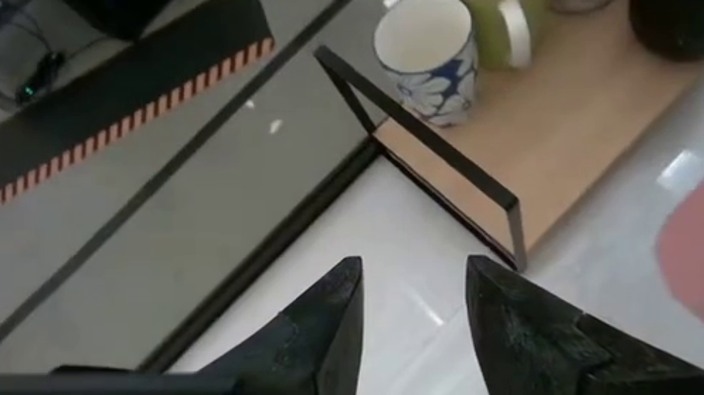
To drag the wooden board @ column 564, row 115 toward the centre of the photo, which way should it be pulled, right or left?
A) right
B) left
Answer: B
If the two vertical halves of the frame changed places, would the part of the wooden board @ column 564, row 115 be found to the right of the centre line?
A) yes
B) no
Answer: B
